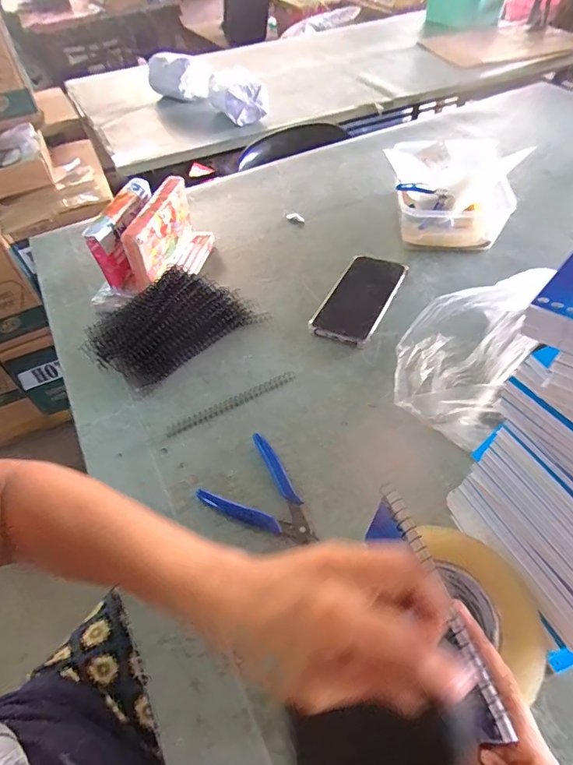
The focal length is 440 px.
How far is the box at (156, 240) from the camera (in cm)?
63.2
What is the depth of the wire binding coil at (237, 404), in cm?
50.2
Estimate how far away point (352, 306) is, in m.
0.588
